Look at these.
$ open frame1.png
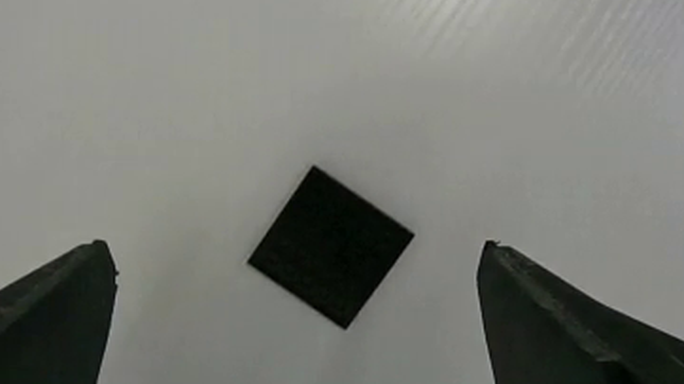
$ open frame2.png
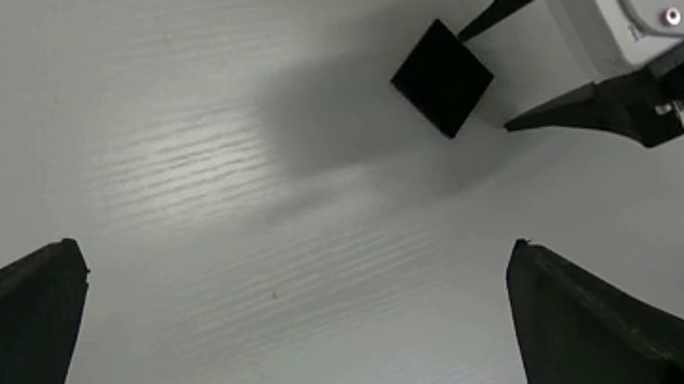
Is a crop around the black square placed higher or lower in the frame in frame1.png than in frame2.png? lower
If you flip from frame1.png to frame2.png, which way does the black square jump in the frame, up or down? up
